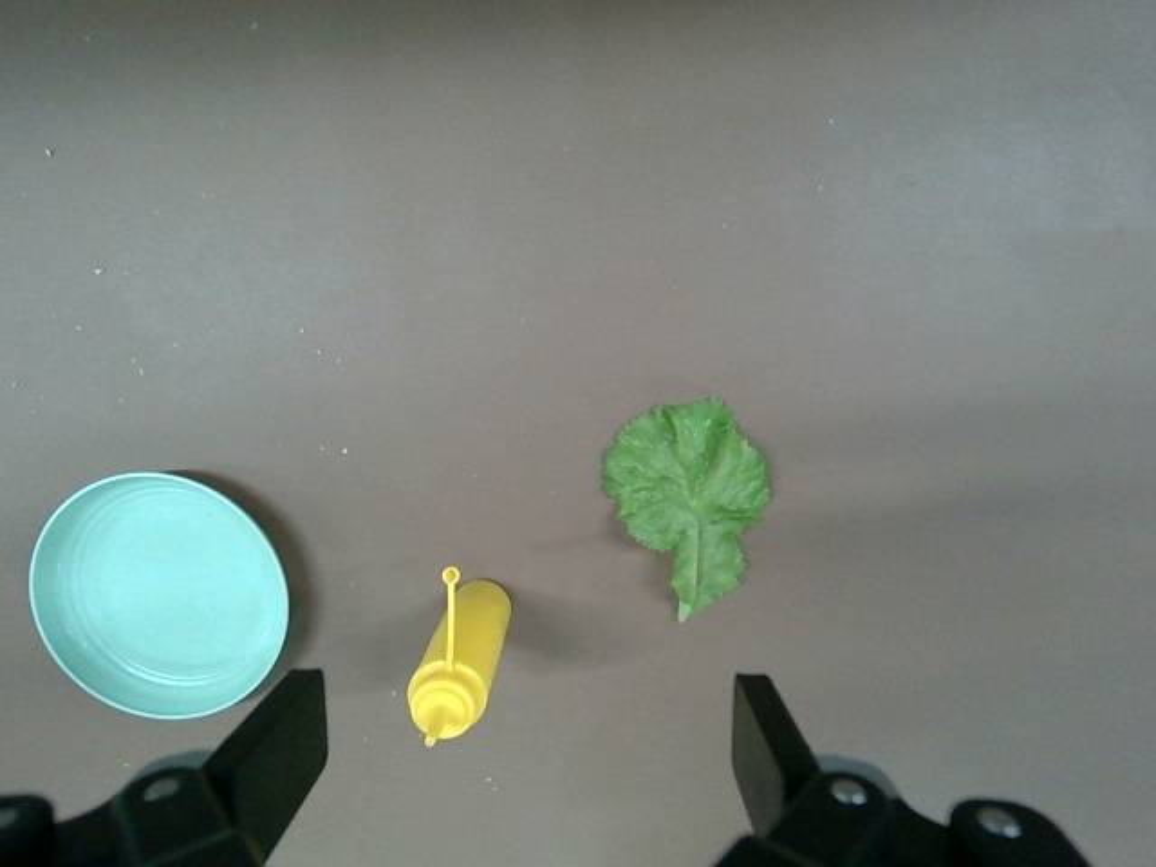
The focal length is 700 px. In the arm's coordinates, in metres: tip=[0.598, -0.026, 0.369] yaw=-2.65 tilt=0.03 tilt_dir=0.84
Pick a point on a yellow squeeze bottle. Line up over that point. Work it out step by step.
Yellow squeeze bottle: pixel (452, 681)
Spot straight below the gripper: (577, 453)
Offset right in the image ≈ -0.071 m
Offset up in the image ≈ -0.112 m
Image right, in the arm's axes = (cos(yaw), sin(yaw)) = (cos(-2.65), sin(-2.65)) = (-0.882, -0.472)
Image up, in the arm's axes = (-sin(yaw), cos(yaw)) = (0.472, -0.882)
Move = offset right × image right + offset up × image up = -0.071 × (-0.882, -0.472) + (-0.112) × (0.472, -0.882) = (0.010, 0.132) m
Target = tip + move = (0.598, -0.026) + (0.010, 0.132) = (0.608, 0.106) m
Distance to move = √(0.010² + 0.132²) = 0.132 m
Already lined up (within 0.02 m)? 0.132 ≥ 0.02, so no
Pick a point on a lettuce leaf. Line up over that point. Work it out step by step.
Lettuce leaf: pixel (689, 479)
Spot straight below the gripper: (577, 453)
Offset right in the image ≈ 0.082 m
Offset up in the image ≈ -0.018 m
Image right, in the arm's axes = (cos(yaw), sin(yaw)) = (cos(-2.65), sin(-2.65)) = (-0.882, -0.472)
Image up, in the arm's axes = (-sin(yaw), cos(yaw)) = (0.472, -0.882)
Move = offset right × image right + offset up × image up = 0.082 × (-0.882, -0.472) + (-0.018) × (0.472, -0.882) = (-0.081, -0.023) m
Target = tip + move = (0.598, -0.026) + (-0.081, -0.023) = (0.517, -0.049) m
Distance to move = √((-0.081)² + (-0.023)²) = 0.084 m
Already lined up (within 0.02 m)? 0.084 ≥ 0.02, so no
